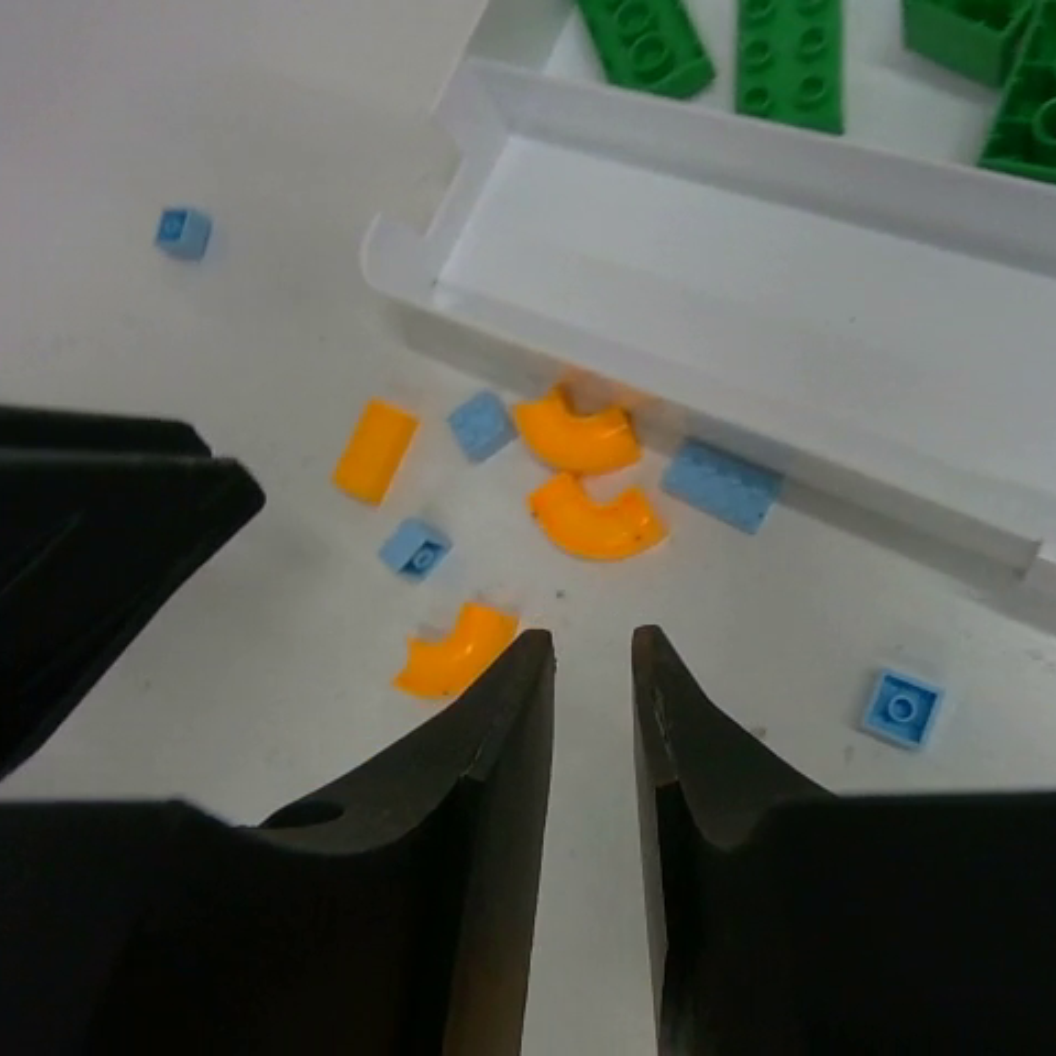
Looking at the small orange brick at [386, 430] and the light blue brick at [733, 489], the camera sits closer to the light blue brick.
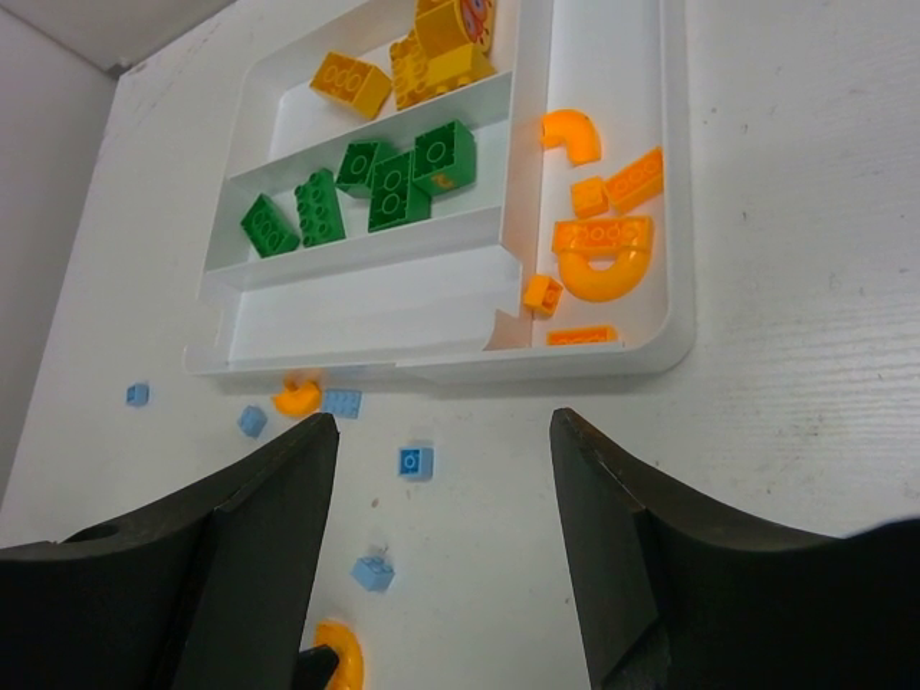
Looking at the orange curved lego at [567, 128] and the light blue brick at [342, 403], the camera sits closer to the orange curved lego.
